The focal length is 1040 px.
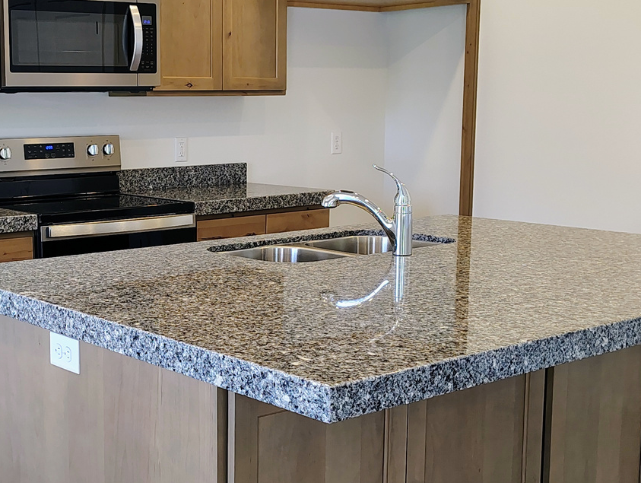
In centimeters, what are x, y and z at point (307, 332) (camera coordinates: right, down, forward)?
(-2, 15, 169)

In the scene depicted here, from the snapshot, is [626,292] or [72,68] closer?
[626,292]

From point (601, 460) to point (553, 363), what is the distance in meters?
0.75

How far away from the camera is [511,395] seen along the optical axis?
7.00 feet

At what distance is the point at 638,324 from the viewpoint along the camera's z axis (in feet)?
6.25

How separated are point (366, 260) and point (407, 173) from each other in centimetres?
310

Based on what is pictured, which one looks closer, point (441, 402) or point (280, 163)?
point (441, 402)

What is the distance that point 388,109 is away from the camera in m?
5.68

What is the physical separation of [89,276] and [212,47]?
8.30 feet

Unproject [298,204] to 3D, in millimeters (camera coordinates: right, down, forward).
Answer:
(-100, -155, 4512)

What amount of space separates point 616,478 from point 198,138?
9.37 feet

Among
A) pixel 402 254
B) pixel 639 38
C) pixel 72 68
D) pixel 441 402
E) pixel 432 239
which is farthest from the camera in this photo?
pixel 639 38

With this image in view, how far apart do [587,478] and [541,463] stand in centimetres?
19

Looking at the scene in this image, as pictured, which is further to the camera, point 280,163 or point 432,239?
point 280,163

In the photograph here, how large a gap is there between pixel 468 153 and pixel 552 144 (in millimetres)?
460

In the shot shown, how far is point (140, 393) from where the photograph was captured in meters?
1.83

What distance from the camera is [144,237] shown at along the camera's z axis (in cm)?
392

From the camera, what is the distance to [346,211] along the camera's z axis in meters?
5.43

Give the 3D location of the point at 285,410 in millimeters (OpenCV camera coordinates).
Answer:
(-56, 264, 1634)

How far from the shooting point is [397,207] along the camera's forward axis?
2.64m

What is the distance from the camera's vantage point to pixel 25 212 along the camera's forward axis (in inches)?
145

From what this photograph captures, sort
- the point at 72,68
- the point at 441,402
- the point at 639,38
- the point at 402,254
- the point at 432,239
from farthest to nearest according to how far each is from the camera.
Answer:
1. the point at 639,38
2. the point at 72,68
3. the point at 432,239
4. the point at 402,254
5. the point at 441,402

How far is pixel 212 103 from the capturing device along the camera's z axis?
16.0 ft
